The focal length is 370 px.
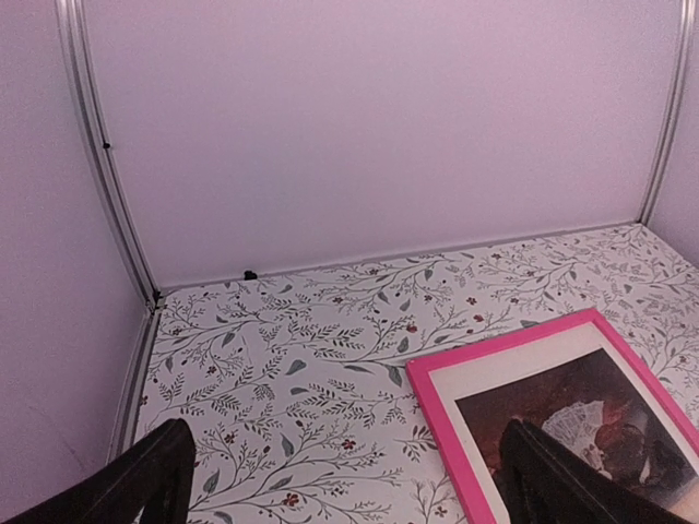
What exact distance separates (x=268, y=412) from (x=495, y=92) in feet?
1.956

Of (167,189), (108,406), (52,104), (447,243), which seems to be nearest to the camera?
(52,104)

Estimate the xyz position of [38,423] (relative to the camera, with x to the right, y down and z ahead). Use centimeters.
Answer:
(-32.1, 17.4, 26.9)

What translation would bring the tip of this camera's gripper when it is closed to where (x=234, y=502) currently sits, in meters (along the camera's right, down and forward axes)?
(-0.117, 0.206, 0.226)

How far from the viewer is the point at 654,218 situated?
75.3 cm

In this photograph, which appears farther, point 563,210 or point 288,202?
point 563,210

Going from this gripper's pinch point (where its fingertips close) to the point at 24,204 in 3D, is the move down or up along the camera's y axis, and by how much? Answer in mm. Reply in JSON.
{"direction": "up", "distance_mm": 110}

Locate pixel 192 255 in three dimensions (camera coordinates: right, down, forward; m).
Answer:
(-0.271, -0.001, 0.622)

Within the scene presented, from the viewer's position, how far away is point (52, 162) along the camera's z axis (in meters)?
0.362

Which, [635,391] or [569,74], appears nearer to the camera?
[635,391]

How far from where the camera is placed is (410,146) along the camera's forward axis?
0.584 meters

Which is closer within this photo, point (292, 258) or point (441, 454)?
point (441, 454)

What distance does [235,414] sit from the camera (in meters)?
0.414

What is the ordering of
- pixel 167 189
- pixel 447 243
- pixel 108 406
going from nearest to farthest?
pixel 108 406 < pixel 167 189 < pixel 447 243

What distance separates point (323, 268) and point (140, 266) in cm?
33.3

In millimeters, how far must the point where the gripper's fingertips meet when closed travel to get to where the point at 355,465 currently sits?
316

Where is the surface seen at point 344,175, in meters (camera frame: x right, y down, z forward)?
(-0.002, -0.132, 0.593)

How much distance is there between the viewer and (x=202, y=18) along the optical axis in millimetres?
416

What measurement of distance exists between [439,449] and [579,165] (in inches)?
24.96

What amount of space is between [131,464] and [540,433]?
9.9 cm

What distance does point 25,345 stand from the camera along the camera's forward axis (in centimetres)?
28.0

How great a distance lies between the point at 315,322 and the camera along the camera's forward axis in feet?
1.785

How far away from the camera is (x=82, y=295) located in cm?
41.7

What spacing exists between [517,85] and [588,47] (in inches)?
7.46

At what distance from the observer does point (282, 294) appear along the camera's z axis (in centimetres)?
60.3

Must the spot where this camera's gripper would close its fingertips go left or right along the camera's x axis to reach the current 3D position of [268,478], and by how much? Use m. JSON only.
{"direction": "left", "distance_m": 0.084}

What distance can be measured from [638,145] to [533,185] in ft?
1.111
